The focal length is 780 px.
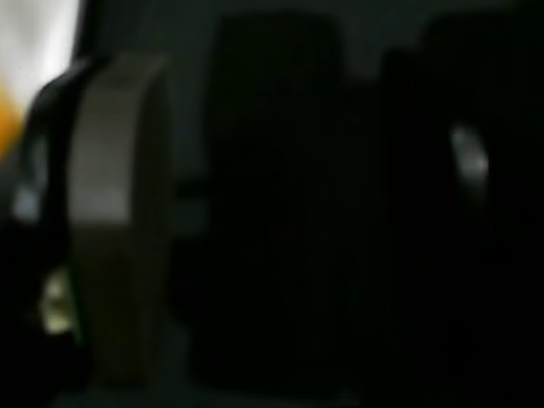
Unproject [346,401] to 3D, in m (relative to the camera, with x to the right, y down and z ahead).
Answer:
(0.014, 0.036, 0.152)

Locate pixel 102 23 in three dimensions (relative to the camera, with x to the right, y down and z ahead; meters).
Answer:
(-0.032, -0.035, 0.144)

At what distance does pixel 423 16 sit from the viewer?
135 millimetres

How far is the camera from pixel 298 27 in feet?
0.46

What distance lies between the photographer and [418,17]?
13.5 cm

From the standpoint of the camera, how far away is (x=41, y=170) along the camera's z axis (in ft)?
0.26

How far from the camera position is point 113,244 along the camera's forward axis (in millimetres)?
83

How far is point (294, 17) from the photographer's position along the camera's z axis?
0.454 feet

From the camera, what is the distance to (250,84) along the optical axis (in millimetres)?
142

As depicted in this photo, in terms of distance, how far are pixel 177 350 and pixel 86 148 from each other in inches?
3.17

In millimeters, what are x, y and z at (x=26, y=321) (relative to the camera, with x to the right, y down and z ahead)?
(-25, 12, 82)

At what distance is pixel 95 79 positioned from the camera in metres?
0.09

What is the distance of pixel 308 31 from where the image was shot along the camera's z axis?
13.8 cm
